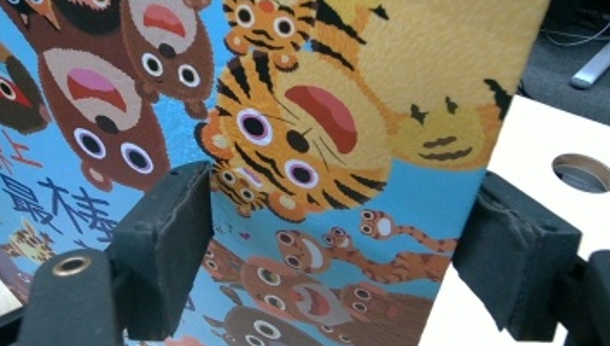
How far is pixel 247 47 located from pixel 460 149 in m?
0.042

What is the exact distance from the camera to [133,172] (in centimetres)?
10.6

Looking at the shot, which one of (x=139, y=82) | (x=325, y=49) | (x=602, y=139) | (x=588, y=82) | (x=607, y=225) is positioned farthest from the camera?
(x=588, y=82)

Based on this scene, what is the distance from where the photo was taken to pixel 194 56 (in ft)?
0.245

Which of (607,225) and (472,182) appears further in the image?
(607,225)

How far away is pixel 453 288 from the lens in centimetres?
27.7

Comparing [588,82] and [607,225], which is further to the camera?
[588,82]

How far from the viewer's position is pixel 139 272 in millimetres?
63

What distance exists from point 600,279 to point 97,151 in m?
0.120

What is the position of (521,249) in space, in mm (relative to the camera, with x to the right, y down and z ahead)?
(38, 14, 68)

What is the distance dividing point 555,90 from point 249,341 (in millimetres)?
1716

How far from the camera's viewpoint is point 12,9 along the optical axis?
8.8cm

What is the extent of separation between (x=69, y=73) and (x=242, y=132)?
0.164 feet

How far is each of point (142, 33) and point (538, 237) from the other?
3.35 inches

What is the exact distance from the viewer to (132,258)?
63mm

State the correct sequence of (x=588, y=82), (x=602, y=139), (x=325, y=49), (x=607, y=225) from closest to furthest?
1. (x=325, y=49)
2. (x=607, y=225)
3. (x=602, y=139)
4. (x=588, y=82)

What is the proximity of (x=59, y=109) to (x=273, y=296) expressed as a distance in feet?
0.269

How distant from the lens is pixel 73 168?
12.5 centimetres

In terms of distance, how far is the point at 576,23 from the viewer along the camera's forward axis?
178.1cm

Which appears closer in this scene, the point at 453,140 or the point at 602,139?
the point at 453,140

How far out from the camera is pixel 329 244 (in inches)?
3.53

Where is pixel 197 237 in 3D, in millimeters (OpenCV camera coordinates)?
(-24, 14, 84)

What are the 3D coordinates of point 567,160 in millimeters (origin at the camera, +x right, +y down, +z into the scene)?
(253, -13, 368)
